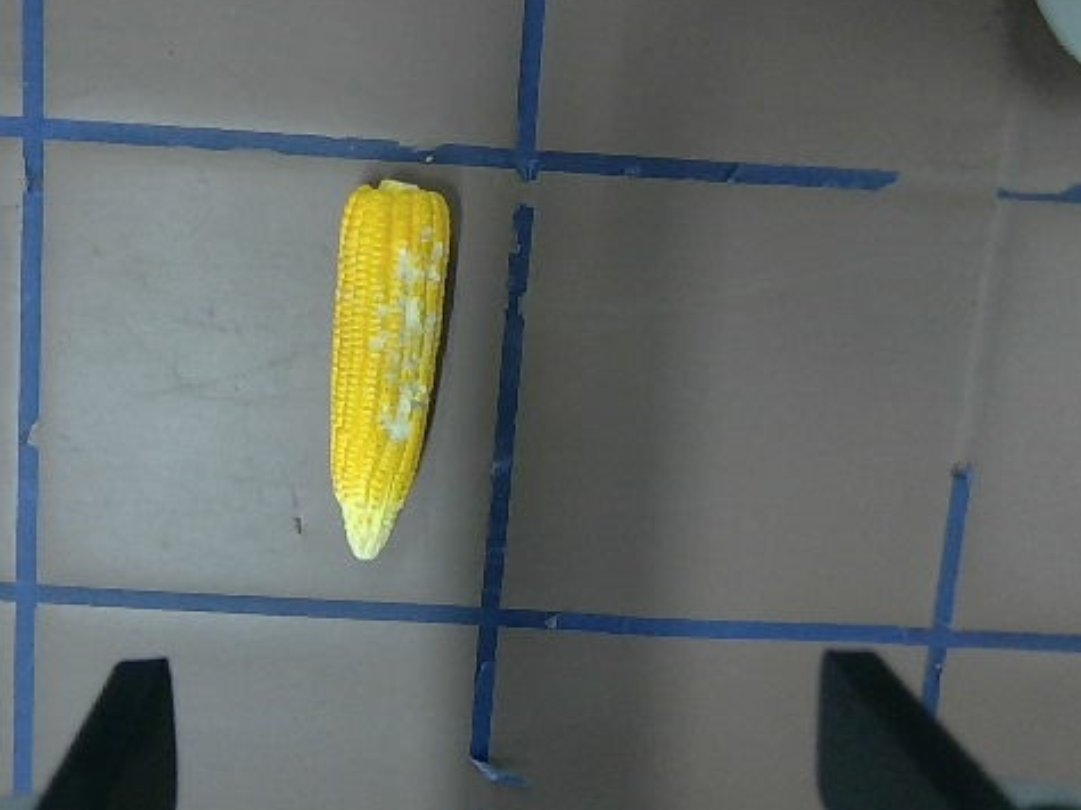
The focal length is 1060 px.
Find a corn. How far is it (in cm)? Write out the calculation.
Location: (395, 222)
Opposite edges: (367, 558), (399, 182)
Apparent size = sqrt((399 - 367)^2 + (558 - 182)^2) = 377 px
Real size: about 18.2 cm
Depth = focal length * real size / apparent size = 1060 * 18.2 / 377 = 51.2 cm
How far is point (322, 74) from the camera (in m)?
0.509
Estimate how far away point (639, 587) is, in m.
0.555
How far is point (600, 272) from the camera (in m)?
0.528
